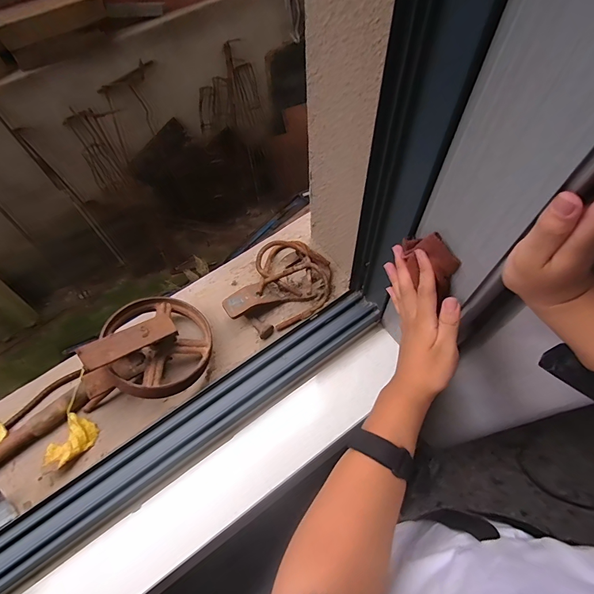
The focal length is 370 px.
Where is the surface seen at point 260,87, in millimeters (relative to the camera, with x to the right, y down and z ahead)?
(-208, -1194, 2082)

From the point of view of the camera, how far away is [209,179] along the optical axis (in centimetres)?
227.7

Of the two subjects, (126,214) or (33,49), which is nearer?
(33,49)

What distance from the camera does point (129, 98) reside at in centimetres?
178.1

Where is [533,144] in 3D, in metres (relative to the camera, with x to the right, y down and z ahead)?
(0.161, -0.103, 0.248)

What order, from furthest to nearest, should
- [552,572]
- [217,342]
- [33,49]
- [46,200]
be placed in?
[46,200] > [33,49] > [217,342] > [552,572]

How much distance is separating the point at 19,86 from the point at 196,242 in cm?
114.1

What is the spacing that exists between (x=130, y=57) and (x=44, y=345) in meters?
1.54

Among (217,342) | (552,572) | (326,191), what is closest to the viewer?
(552,572)

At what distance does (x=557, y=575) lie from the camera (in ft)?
0.99

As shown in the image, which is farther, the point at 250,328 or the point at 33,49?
the point at 33,49

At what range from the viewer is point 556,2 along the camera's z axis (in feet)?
0.64

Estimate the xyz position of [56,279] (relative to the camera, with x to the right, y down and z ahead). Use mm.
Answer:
(-1417, -104, 2158)

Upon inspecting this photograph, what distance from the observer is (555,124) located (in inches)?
9.03

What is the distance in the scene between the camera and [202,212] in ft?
7.65

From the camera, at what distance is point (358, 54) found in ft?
1.22

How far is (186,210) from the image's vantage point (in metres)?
2.28

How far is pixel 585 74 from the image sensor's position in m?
0.20

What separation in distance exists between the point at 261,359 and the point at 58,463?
0.36 metres

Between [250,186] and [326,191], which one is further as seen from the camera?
[250,186]

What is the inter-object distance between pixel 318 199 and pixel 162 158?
1721mm

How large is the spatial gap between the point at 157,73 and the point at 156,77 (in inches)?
0.66

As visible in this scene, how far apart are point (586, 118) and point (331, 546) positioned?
0.36 meters
